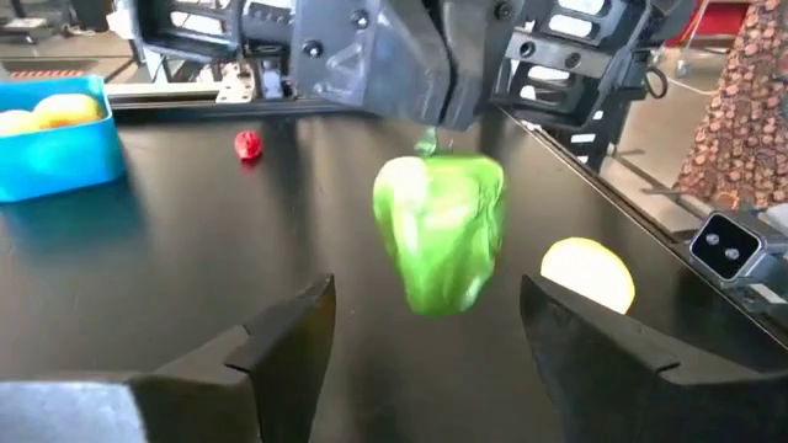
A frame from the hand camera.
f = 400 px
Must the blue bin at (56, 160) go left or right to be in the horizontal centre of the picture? Right.
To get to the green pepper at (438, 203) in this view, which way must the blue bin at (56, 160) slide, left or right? Right.
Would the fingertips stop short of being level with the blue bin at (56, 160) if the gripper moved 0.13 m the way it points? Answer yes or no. Yes.
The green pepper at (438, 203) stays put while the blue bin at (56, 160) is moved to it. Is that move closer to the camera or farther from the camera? Closer.
